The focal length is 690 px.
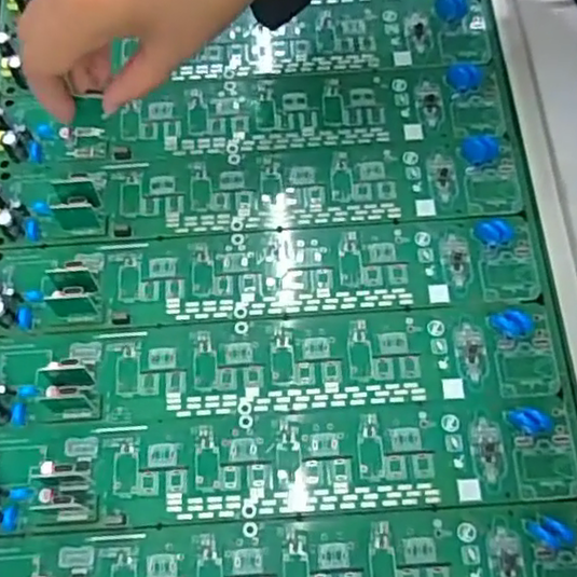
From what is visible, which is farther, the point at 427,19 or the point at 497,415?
the point at 427,19

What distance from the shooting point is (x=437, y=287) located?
0.354 meters

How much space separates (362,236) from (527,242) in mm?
86

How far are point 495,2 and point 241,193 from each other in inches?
7.82

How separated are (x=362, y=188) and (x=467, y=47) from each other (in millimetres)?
115

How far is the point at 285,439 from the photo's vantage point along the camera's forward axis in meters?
0.324

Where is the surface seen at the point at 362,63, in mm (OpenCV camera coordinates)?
(43, -131, 412)

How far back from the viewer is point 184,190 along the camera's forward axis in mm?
380

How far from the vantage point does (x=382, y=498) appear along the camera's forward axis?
31.1cm

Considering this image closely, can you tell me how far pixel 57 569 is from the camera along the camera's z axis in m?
0.302

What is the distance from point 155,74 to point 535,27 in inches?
8.73

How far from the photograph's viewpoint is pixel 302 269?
359 mm

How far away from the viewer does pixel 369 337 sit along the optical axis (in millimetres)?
344

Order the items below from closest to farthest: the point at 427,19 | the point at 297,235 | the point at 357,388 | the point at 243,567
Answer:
the point at 243,567 < the point at 357,388 < the point at 297,235 < the point at 427,19

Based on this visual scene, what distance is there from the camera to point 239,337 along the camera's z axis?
34.5 centimetres

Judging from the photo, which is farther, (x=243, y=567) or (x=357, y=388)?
(x=357, y=388)

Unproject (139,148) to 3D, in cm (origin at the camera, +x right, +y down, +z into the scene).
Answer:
(-8.3, -7.8, 39.1)

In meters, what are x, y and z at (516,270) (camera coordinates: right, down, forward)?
(0.116, -0.009, 0.357)

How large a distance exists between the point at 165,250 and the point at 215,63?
0.404 feet

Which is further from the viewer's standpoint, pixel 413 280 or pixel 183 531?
pixel 413 280

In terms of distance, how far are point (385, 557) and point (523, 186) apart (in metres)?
0.206

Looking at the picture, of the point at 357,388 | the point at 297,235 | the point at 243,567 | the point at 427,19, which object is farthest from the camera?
the point at 427,19

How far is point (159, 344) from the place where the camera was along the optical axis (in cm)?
34.4
